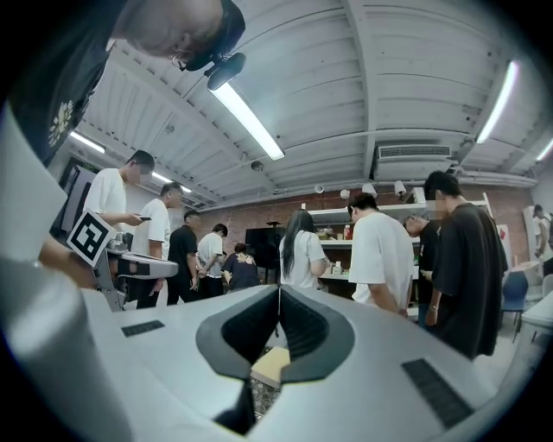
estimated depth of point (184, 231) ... 130 centimetres
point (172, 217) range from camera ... 368 centimetres
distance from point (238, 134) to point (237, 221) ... 207 centimetres
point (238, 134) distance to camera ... 165 centimetres
